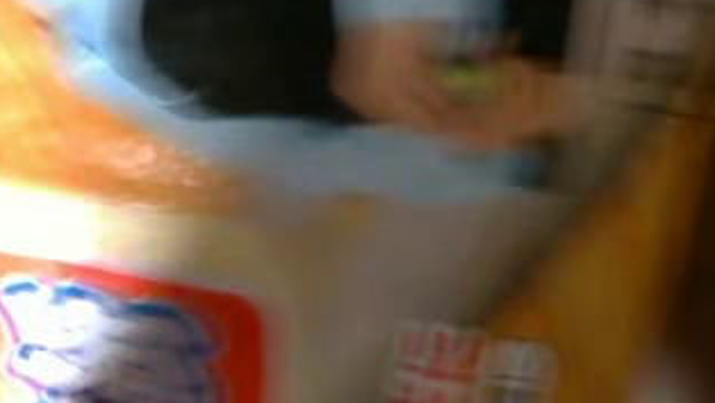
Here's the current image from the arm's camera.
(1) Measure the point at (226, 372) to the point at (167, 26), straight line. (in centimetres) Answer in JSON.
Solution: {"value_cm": 3.5}
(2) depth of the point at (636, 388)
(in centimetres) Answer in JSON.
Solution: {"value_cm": 9.8}
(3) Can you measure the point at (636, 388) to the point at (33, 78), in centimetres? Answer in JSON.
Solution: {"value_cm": 8.3}
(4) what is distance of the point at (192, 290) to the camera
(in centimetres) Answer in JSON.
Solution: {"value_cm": 7.6}
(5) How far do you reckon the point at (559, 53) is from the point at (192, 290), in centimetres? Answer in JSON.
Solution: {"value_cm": 4.3}
